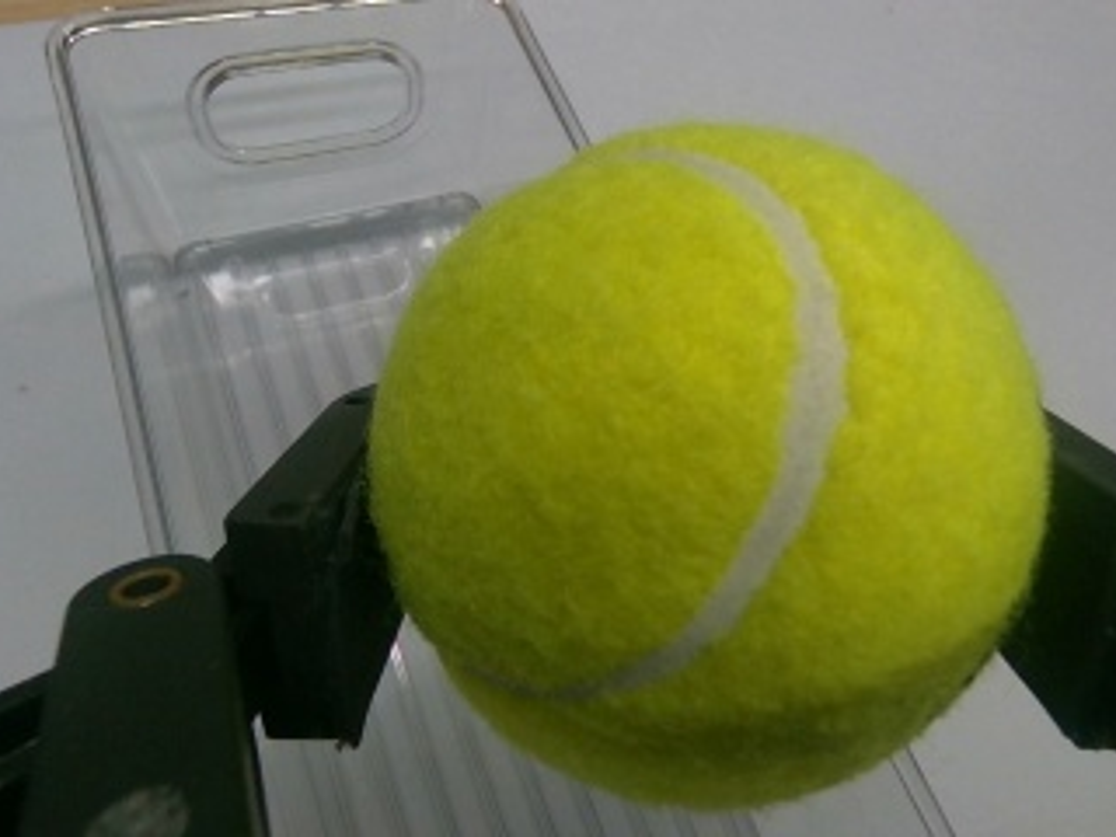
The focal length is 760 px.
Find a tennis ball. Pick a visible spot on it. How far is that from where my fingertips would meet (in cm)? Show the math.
Where the fingertips would meet: pixel (664, 432), depth ≈ 11.2 cm
Tennis ball: pixel (713, 441), depth ≈ 4.3 cm
Ahead = object depth − fingertip depth = 4.3 − 11.2 = -6.9 cm
Right of the fingertips ≈ -0.3 cm
Down from the fingertips ≈ -0.1 cm
Straight-line distance = √(ahead² + right² + down²) = √((-6.9)² + (-0.3)² + (-0.1)²) = 6.9 cm
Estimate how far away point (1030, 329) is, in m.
0.275
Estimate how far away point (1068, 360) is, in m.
0.272
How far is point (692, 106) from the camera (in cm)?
29.2
